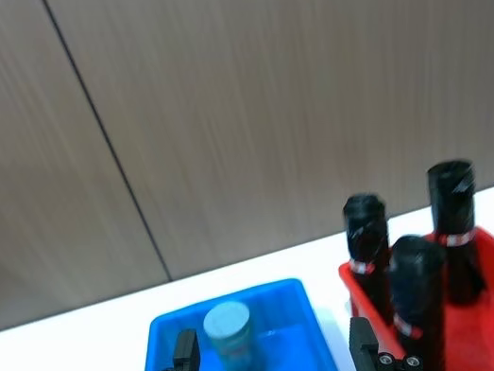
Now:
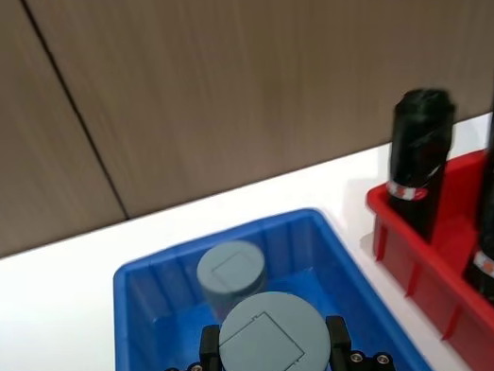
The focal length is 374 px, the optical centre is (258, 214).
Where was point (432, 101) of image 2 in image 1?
[367, 204]
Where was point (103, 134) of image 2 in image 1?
[154, 219]
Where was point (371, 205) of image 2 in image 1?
[341, 277]
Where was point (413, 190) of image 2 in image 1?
[364, 267]
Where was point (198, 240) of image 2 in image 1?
[212, 300]
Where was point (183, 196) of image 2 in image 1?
[213, 263]
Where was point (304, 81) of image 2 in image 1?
[305, 175]
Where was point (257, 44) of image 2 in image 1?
[265, 152]
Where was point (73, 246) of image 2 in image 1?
[129, 300]
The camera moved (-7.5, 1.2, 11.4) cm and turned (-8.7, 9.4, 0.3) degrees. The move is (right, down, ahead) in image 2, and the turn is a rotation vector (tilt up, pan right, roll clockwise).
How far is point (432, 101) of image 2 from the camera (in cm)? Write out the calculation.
Match in image 1: (367, 204)
Lens distortion: small
Without the rotation = (367, 204) rotated by (8.7, -9.4, -0.3) degrees = (304, 147)
Disparity in x = 304 - 432 = -128 px
Pixels from centre = 304 - 258 = 46 px
Depth = (focal length * move right - pixels from centre * move ahead) / disparity = (374 * (-7.5) - 46 * 11.4) / (-128) = (-2805 - 524.4) / (-128) = -3329.4 / (-128) = 26.0 cm
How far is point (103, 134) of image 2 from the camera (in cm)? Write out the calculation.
Match in image 1: (154, 219)
Lens distortion: small
Without the rotation = (154, 219) rotated by (8.7, -9.4, -0.3) degrees = (82, 161)
Disparity in y = 161 - 134 = 27 px
Pixels from centre = 161 - 214 = -53 px
Depth = (focal length * move down - pixels from centre * move ahead) / disparity = (374 * 1.2 - (-53) * 11.4) / 27 = (448.8 - (-604.2)) / 27 = 1053 / 27 = 39.0 cm
